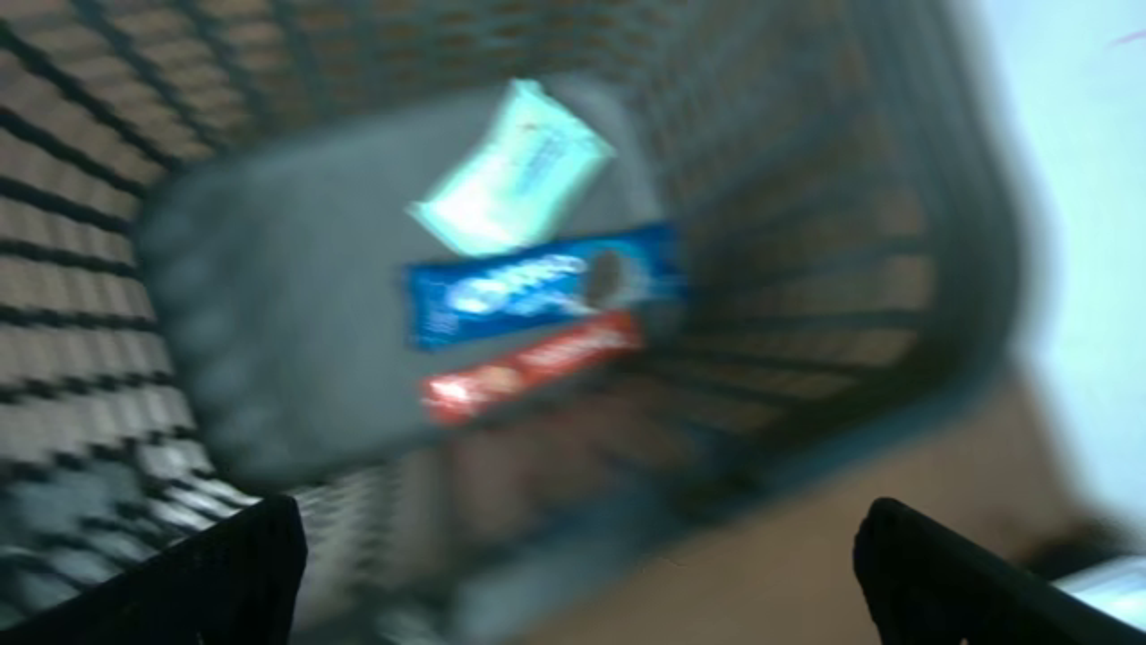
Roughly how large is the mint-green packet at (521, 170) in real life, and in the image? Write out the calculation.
Actual span ≈ 13.2 cm
Edge pixels: (456, 250), (568, 113)
Span in pixels = √((568 − 456)² + (250 − 113)²) = 177 px
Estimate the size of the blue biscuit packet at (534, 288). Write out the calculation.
Actual span ≈ 19.6 cm
Edge pixels: (414, 309), (675, 264)
Span in pixels = √((675 − 414)² + (309 − 264)²) = 265 px
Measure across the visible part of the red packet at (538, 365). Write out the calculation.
Actual span ≈ 16.1 cm
Edge pixels: (429, 406), (637, 329)
Span in pixels = √((637 − 429)² + (406 − 329)²) = 222 px
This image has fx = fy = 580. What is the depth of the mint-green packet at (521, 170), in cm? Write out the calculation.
Depth = focal length × actual span ÷ span in pixels = 580 × 13.2 ÷ 177 = 43.3 cm
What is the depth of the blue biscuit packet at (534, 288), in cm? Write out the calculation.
Depth = focal length × actual span ÷ span in pixels = 580 × 19.6 ÷ 265 = 42.9 cm
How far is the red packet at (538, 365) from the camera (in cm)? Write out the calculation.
Depth = focal length × actual span ÷ span in pixels = 580 × 16.1 ÷ 222 = 42.1 cm
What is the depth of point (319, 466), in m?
0.388
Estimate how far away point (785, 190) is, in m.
0.336
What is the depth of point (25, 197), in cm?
28.7
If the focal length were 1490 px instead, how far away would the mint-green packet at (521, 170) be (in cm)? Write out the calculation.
Depth = focal length × actual span ÷ span in pixels = 1490 × 13.2 ÷ 177 = 111.1 cm
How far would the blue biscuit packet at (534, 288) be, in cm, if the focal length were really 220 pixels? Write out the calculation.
Depth = focal length × actual span ÷ span in pixels = 220 × 19.6 ÷ 265 = 16.3 cm
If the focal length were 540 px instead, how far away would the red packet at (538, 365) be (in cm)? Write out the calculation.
Depth = focal length × actual span ÷ span in pixels = 540 × 16.1 ÷ 222 = 39.2 cm
